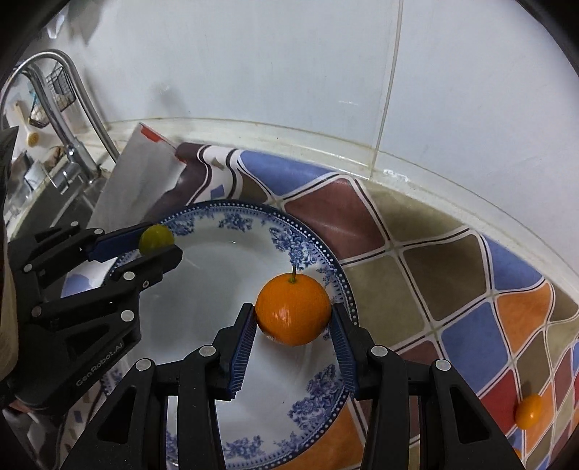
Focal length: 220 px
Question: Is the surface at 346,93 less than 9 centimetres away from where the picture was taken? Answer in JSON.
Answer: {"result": false}

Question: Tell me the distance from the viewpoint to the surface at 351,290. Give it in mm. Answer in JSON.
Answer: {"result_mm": 143}

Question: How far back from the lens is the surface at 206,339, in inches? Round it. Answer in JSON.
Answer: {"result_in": 5}

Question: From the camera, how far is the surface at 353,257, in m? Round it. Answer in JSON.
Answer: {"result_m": 0.17}

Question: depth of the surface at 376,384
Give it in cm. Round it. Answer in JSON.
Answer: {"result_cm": 6}

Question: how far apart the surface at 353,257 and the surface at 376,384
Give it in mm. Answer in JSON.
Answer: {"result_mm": 118}

